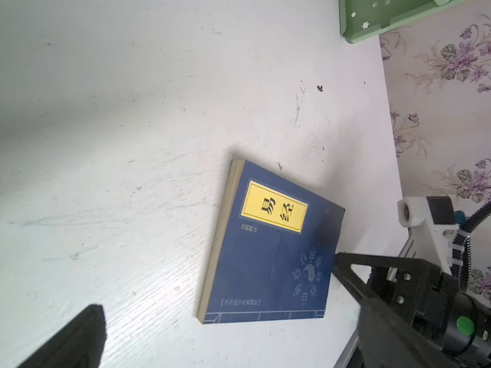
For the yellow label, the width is 3.0 cm.
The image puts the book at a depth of 26.3 cm.
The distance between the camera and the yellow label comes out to 25.7 cm.
